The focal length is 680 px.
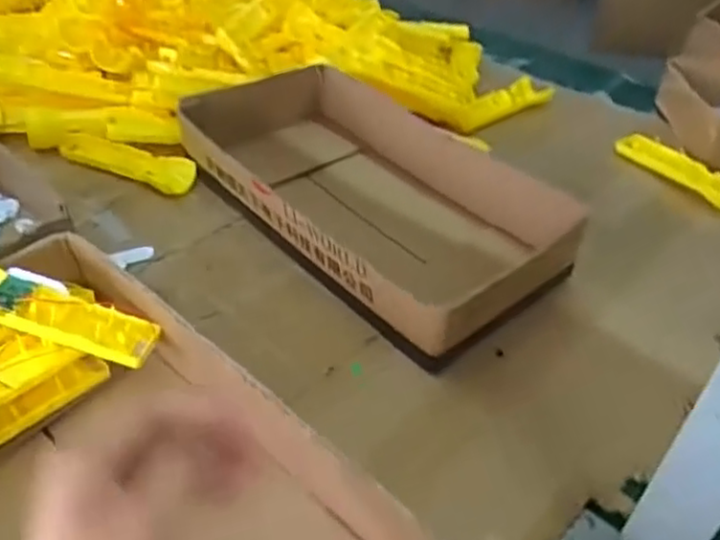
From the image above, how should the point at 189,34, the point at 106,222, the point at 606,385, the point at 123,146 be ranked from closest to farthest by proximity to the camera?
1. the point at 606,385
2. the point at 106,222
3. the point at 123,146
4. the point at 189,34

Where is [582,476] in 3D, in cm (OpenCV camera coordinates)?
(17.0, 15.8, 51.8)

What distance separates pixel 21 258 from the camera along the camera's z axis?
556mm

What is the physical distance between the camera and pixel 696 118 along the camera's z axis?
0.81 m

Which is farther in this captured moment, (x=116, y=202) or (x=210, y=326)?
(x=116, y=202)

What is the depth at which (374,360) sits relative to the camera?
588 millimetres

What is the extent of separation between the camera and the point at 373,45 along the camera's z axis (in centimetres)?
87.9

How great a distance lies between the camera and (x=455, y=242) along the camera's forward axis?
0.69m

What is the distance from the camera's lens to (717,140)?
78.2 centimetres

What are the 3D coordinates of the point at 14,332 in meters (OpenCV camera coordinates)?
(-0.260, 0.047, 0.512)

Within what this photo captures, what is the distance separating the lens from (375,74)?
843 millimetres

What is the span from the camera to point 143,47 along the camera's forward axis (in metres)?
0.89

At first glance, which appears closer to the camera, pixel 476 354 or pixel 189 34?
pixel 476 354

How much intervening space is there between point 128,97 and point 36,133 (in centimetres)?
11.1

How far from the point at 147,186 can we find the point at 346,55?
312mm

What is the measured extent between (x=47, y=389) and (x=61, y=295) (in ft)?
0.24

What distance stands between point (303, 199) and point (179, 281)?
0.562ft

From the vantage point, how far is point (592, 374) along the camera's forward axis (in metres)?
0.58

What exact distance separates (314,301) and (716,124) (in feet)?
1.70

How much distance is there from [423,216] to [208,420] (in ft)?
1.43

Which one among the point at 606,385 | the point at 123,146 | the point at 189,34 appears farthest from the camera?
the point at 189,34

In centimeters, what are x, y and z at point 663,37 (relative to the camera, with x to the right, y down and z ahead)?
(93.1, -71.1, 207.2)
